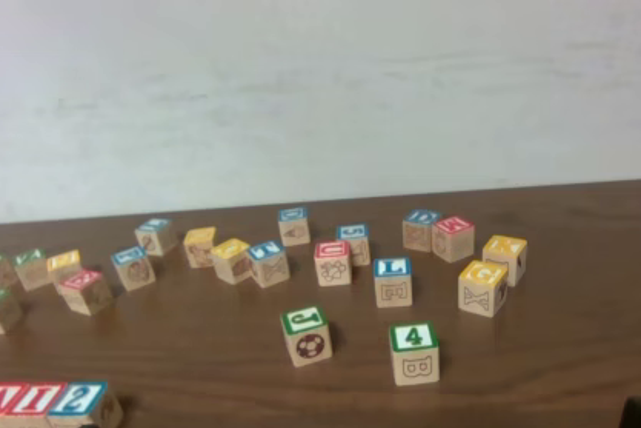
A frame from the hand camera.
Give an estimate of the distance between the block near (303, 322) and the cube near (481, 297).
139 millimeters
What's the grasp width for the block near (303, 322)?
30 millimeters
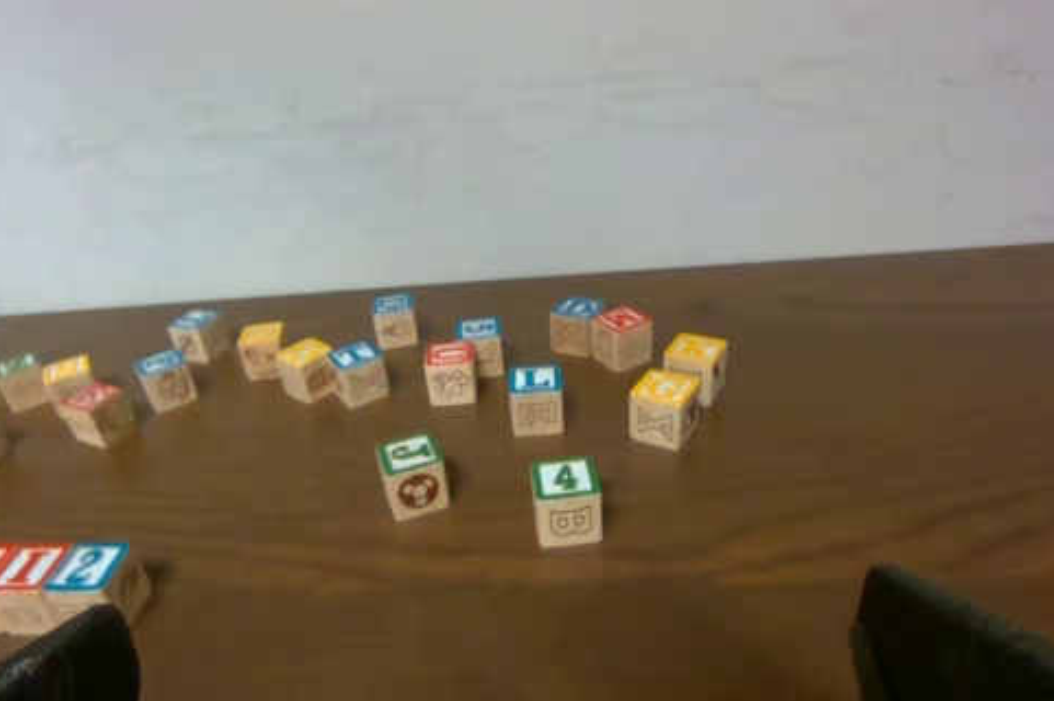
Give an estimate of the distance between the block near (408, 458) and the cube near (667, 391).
144 millimeters
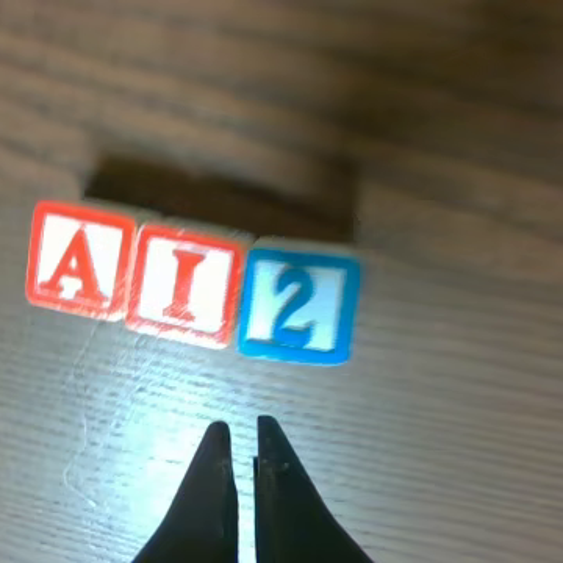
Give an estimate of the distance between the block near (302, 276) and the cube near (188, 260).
30 millimeters
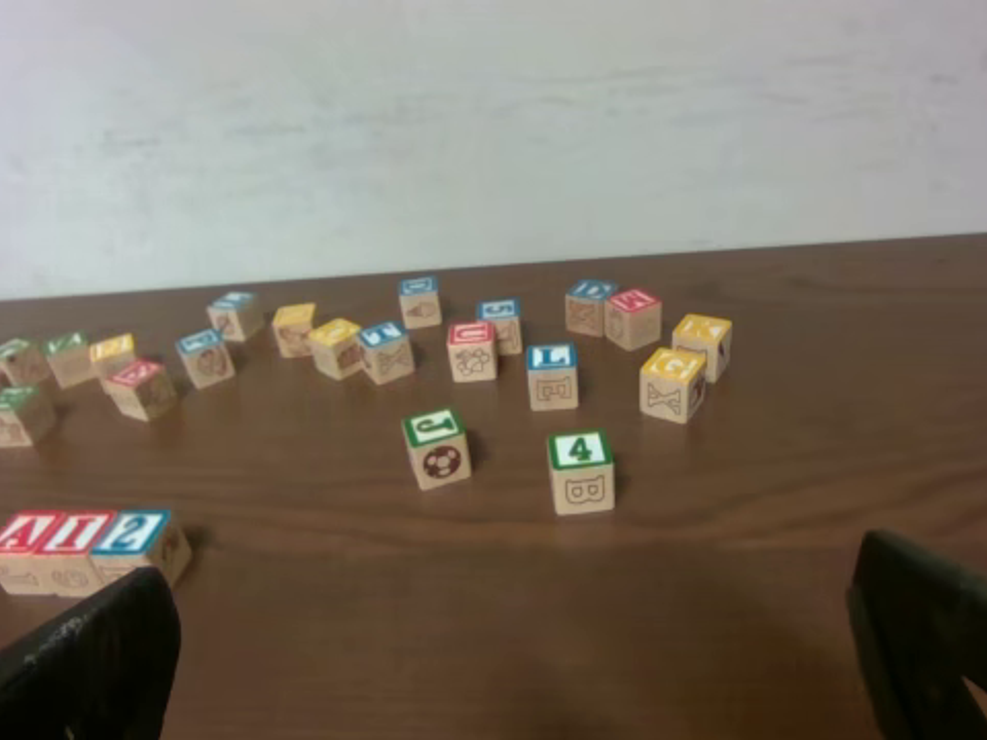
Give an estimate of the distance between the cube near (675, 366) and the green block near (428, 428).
147 millimeters
